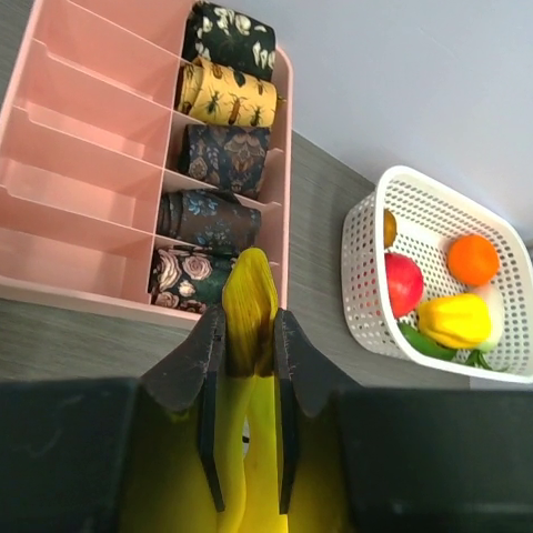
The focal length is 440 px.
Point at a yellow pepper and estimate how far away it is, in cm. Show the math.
Position in the image: (455, 321)
Edge pixels: (419, 329), (489, 317)
Span in the image = √((489 − 419)² + (329 − 317)²) = 71 px
True span ≈ 9.1 cm
Distance from the camera = focal length × true span ÷ span in the image = 440 × 9.1 ÷ 71 = 56.4 cm
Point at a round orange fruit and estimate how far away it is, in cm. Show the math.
Position in the image: (473, 258)
Edge pixels: (473, 234), (473, 284)
Span in the image = 284 − 234 = 50 px
True span ≈ 7.5 cm
Distance from the camera = focal length × true span ÷ span in the image = 440 × 7.5 ÷ 50 = 66.0 cm
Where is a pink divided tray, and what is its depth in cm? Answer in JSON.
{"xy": [86, 144], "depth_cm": 32.7}
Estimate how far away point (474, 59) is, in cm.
43.0
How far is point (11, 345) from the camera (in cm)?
32.0
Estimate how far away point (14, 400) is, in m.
0.034
